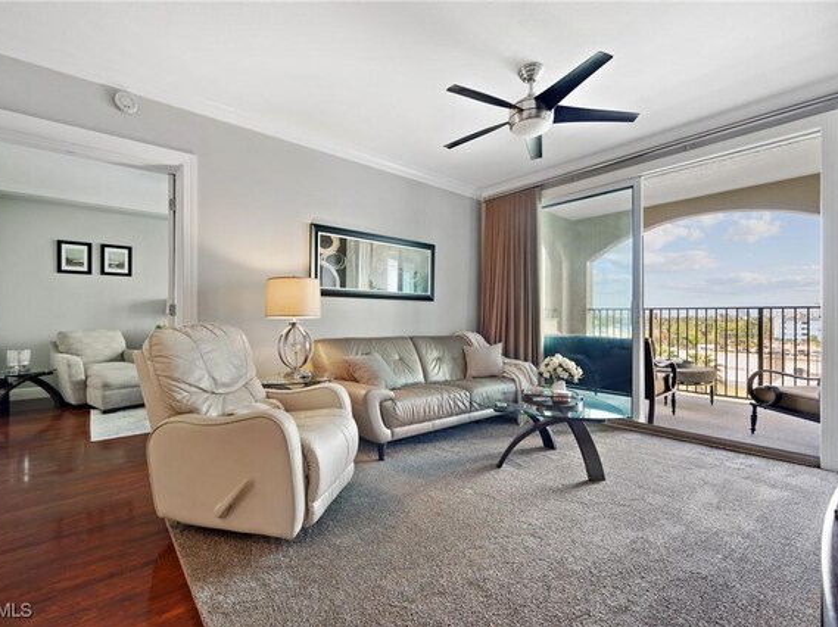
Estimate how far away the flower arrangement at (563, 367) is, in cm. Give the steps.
Edges: (542, 361), (580, 379)
True size ≈ 30.7 cm
Size in pixels = √((580 − 542)² + (379 − 361)²) = 42 px
Focal length ≈ 410 px
Distance from the camera = focal length × true size ÷ size in pixels = 410 × 30.7 ÷ 42 = 299.7 cm
